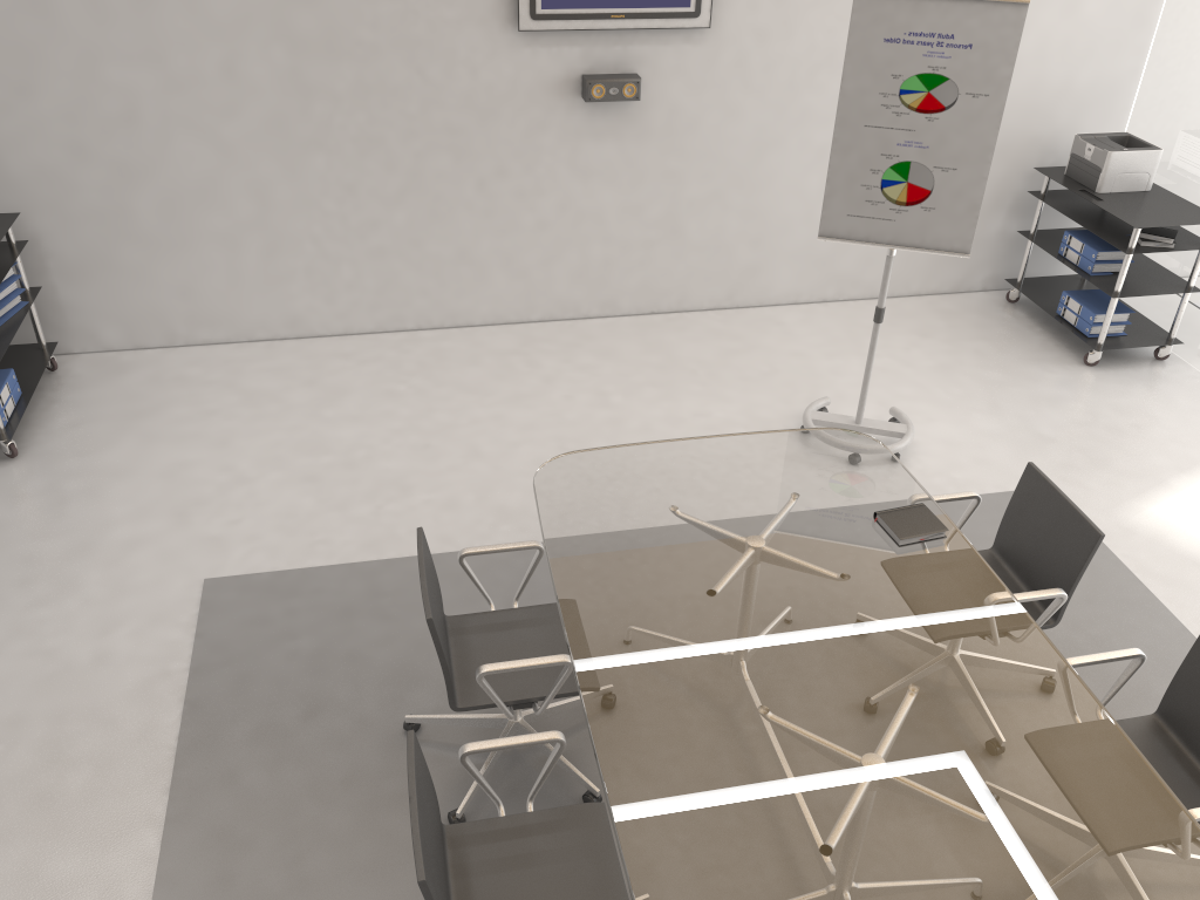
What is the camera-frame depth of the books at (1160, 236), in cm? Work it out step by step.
Opposite edges: (1139, 234), (1175, 238)
Real size across the line of sight ≈ 19.8 cm
Apparent size = √((1175 − 1139)² + (238 − 234)²) = 36 px
Focal length ≈ 1040 px
Distance from the camera = focal length × real size / apparent size = 1040 × 19.8 / 36 = 572.0 cm
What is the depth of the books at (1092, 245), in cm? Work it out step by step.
Opposite edges: (1064, 232), (1122, 259)
Real size across the line of sight ≈ 36.8 cm
Apparent size = √((1122 − 1064)² + (259 − 232)²) = 64 px
Distance from the camera = focal length × real size / apparent size = 1040 × 36.8 / 64 = 598.0 cm
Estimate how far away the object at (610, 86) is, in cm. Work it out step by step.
Opposite edges: (581, 88), (640, 86)
Real size across the line of sight ≈ 31.0 cm
Apparent size = √((640 − 581)² + (88 − 86)²) = 59 px
Distance from the camera = focal length × real size / apparent size = 1040 × 31.0 / 59 = 546.4 cm
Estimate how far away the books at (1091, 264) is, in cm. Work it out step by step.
Opposite edges: (1059, 255), (1123, 261)
Real size across the line of sight ≈ 36.9 cm
Apparent size = √((1123 − 1059)² + (261 − 255)²) = 64 px
Distance from the camera = focal length × real size / apparent size = 1040 × 36.9 / 64 = 599.6 cm
